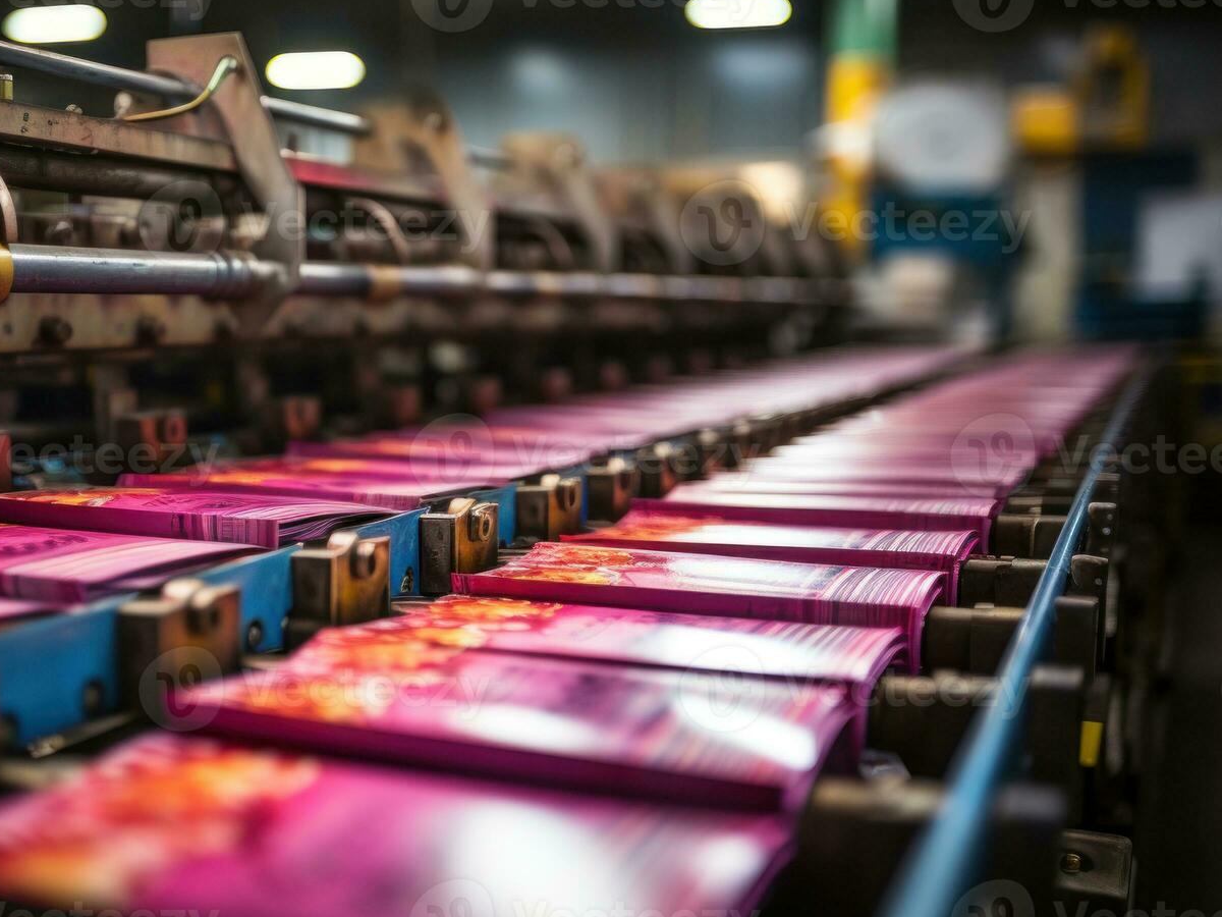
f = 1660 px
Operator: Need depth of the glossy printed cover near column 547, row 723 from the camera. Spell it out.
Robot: Sixty-one centimetres.
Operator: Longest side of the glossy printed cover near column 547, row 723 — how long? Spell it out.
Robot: Twenty-five centimetres.
